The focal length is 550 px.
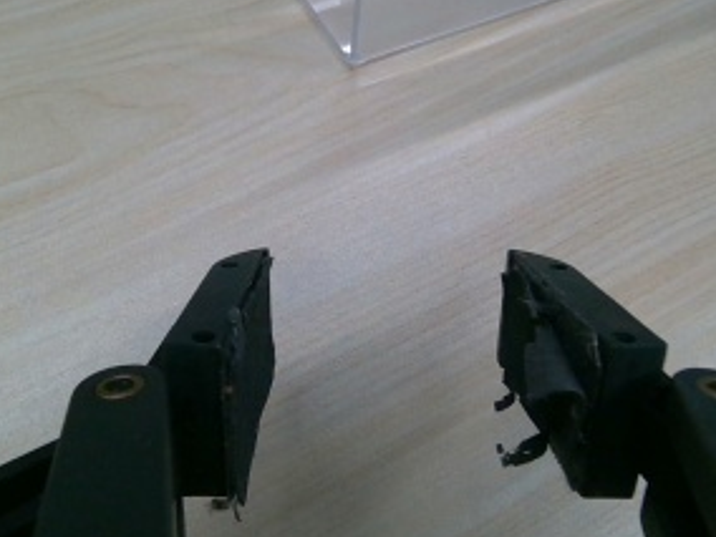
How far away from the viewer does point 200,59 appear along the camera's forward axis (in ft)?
0.559

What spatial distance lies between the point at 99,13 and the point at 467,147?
5.01 inches

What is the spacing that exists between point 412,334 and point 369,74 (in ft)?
0.283

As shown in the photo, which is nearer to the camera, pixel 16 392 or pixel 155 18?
pixel 16 392

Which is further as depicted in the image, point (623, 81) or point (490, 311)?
point (623, 81)

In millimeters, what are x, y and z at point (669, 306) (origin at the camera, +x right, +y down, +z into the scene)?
(80, 10, 143)

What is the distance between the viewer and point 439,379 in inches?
5.10

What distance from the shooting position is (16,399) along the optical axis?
0.120 m

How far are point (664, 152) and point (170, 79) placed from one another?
0.152m

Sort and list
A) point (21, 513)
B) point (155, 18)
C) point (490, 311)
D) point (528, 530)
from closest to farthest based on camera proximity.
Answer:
point (21, 513)
point (528, 530)
point (490, 311)
point (155, 18)

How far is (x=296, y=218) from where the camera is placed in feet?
0.481

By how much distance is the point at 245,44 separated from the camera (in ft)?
0.572

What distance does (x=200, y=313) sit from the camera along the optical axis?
79 millimetres

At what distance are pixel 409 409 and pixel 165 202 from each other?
0.083 m

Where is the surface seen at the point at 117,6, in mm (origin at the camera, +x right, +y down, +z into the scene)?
(-80, -87, 178)

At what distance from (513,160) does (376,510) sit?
0.103 m

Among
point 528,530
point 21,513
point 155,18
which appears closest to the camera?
point 21,513

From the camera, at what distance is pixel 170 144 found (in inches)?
6.09

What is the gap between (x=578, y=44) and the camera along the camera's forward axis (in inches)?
7.30

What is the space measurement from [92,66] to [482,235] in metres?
0.129

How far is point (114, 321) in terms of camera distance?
0.130 m

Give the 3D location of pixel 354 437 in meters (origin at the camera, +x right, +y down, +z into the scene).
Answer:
(-0.001, 0.038, 0.122)
